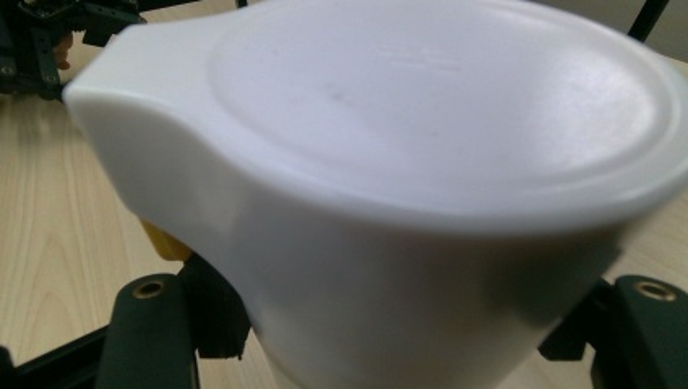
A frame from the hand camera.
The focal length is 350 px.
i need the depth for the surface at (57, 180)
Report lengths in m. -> 0.260 m
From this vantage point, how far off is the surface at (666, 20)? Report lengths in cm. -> 111.1 cm
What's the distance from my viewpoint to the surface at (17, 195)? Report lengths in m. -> 0.250 m
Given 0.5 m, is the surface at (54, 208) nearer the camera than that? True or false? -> true
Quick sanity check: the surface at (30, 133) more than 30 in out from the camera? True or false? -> false
